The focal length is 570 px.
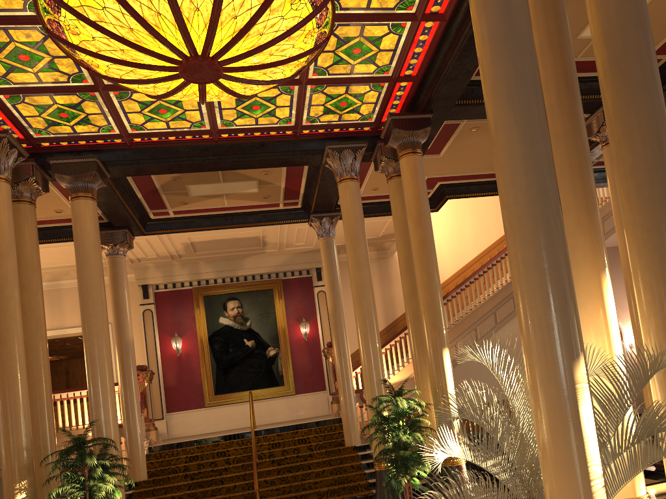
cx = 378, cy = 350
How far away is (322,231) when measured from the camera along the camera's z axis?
12.0 m

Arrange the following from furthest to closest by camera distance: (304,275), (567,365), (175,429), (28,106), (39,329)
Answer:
(304,275) → (175,429) → (39,329) → (28,106) → (567,365)

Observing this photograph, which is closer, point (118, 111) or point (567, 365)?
point (567, 365)

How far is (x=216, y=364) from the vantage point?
1609 cm

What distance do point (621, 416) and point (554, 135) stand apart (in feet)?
7.31

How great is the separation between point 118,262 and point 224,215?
2319 millimetres

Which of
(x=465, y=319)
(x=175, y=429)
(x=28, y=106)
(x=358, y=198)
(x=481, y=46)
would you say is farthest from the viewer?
(x=175, y=429)

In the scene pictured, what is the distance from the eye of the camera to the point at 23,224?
313 inches

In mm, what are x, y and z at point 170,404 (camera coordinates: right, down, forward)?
(-5765, 1516, 15770)

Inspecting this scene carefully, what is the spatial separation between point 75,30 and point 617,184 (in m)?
5.32

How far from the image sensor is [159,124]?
26.4 feet

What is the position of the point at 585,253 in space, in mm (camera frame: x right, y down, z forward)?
(1550, -723, 4238)

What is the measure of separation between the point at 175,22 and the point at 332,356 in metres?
8.41

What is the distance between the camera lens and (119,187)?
9.67 metres

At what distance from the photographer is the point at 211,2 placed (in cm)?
524

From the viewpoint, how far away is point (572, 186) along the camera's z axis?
428 centimetres

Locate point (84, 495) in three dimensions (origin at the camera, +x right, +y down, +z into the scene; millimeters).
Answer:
(-3655, 1829, 7112)

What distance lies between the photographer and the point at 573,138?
4302mm

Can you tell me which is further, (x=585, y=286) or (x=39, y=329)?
(x=39, y=329)

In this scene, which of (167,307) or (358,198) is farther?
(167,307)

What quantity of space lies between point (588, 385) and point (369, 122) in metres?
6.94

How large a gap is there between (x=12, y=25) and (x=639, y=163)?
20.0ft

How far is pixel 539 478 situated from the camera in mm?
3779
